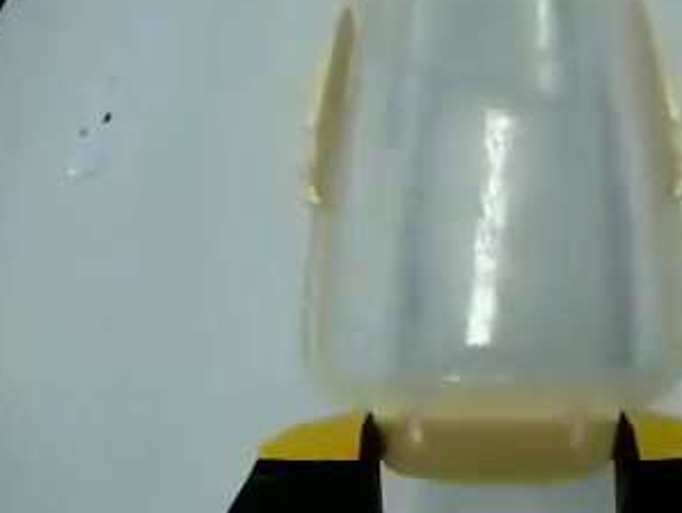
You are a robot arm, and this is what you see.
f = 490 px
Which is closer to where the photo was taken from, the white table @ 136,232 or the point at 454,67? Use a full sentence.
Of the white table @ 136,232 and the point at 454,67, the one in front from the camera's view is the point at 454,67.
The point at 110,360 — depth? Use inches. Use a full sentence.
The camera is separated from the point at 110,360 by 13 inches.
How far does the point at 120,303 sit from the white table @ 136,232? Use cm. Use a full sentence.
Measured in 3D, the distance from the white table @ 136,232 to the point at 120,303 is 5 centimetres.
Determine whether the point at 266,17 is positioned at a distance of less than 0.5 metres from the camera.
Yes.
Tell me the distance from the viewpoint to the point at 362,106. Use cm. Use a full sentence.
The point at 362,106 is at a depth of 24 centimetres.
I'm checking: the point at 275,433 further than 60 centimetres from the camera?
No.
